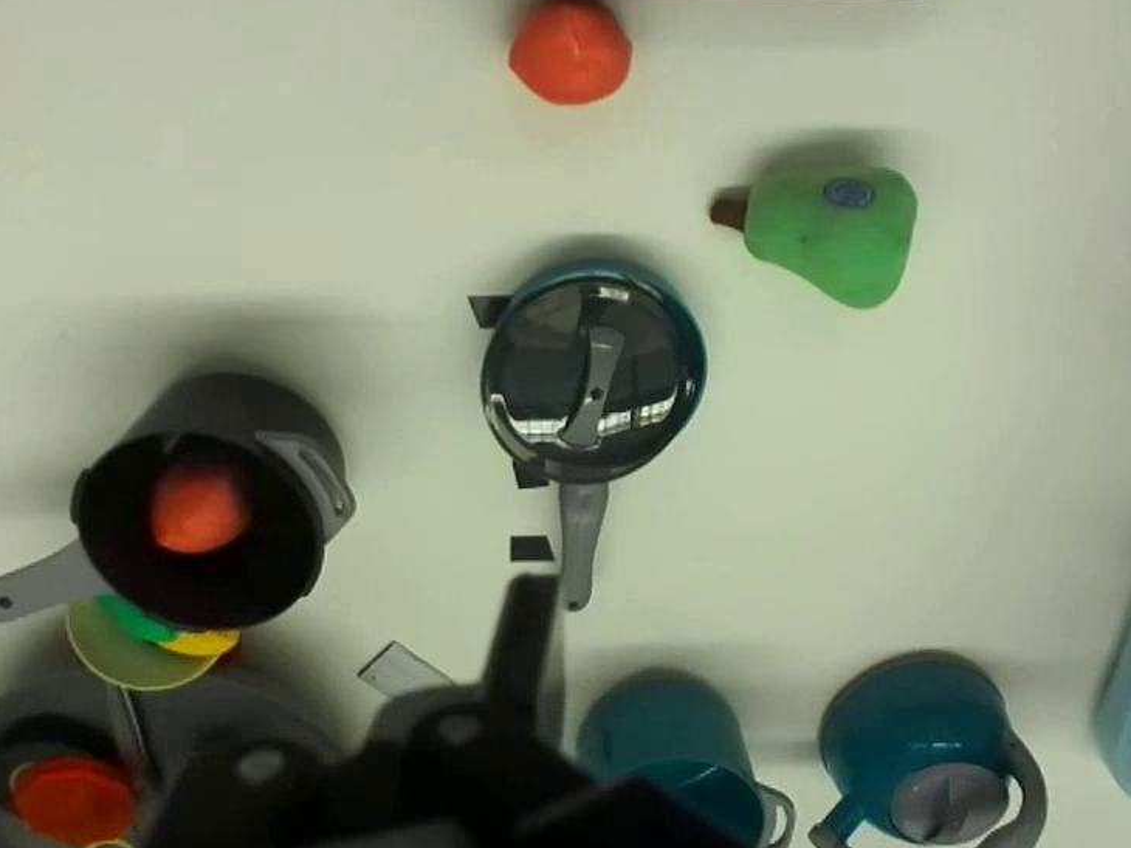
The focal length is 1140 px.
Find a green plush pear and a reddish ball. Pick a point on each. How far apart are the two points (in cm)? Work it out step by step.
Green plush pear: pixel (838, 233), depth ≈ 53.4 cm
Reddish ball: pixel (199, 509), depth ≈ 58.1 cm
Gap across the image ≈ 34.5 cm
Depth gap = 58.1 - 53.4 = 4.7 cm
Distance = sqrt(gap across the image^2 + depth gap^2) = sqrt(34.5^2 + 4.7^2) = 34.8 cm
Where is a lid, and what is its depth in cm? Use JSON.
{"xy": [583, 388], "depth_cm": 58.8}
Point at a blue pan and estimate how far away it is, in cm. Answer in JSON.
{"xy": [580, 521], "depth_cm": 63.3}
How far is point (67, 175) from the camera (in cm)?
53.9
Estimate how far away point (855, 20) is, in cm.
53.9
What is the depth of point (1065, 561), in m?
0.72
